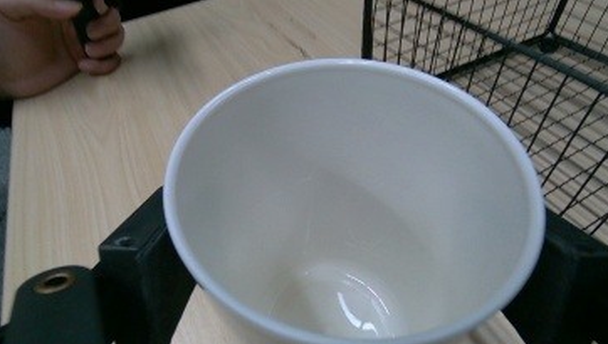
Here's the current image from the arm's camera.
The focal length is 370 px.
Operator: Tell me the distance from the viewpoint to pixel (568, 321). Use inches. Answer in a sentence.
Robot: Pixel (568, 321) appears at a camera distance of 2.5 inches.
Operator: Tell me the distance from the viewpoint to pixel (150, 74). Use inches. Answer in a sentence.
Robot: Pixel (150, 74) appears at a camera distance of 13.7 inches.
Operator: Tell me the distance from the viewpoint to pixel (76, 239). Use inches. Answer in a sentence.
Robot: Pixel (76, 239) appears at a camera distance of 8.8 inches.
Operator: Tell me the distance from the viewpoint to pixel (476, 277). Use inches. Answer in a sentence.
Robot: Pixel (476, 277) appears at a camera distance of 2.9 inches.
Operator: Tell me the distance from the viewpoint to pixel (476, 338). Use inches. Answer in a sentence.
Robot: Pixel (476, 338) appears at a camera distance of 6.8 inches.
Operator: Tell me the distance from the viewpoint to pixel (319, 294). Use inches. Answer in a sentence.
Robot: Pixel (319, 294) appears at a camera distance of 4.9 inches.
Operator: How far would I have to move to get from pixel (476, 338) to pixel (319, 294) in a straight line in inches? Answer in a sentence.
Robot: Taking depth into account, pixel (476, 338) and pixel (319, 294) are 3.8 inches apart.
